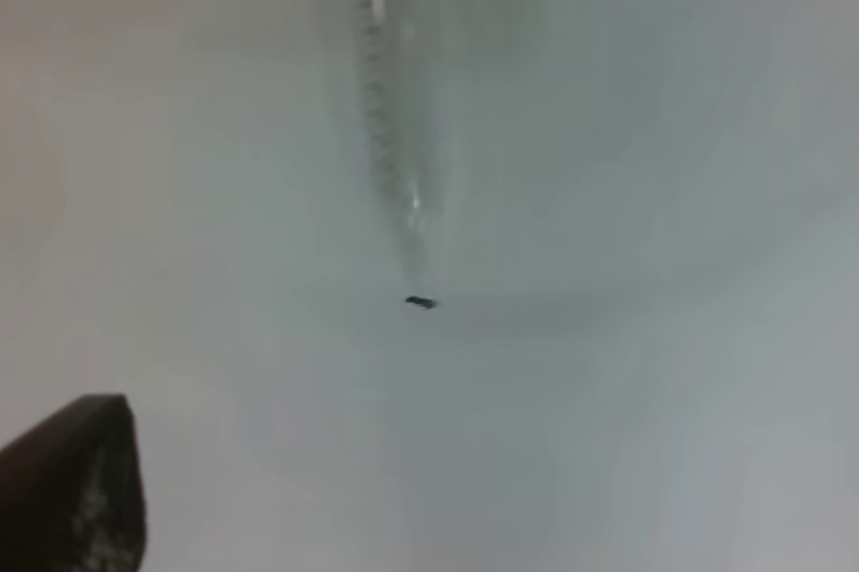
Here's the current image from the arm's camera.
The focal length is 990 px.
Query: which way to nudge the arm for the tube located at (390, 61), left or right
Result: Left
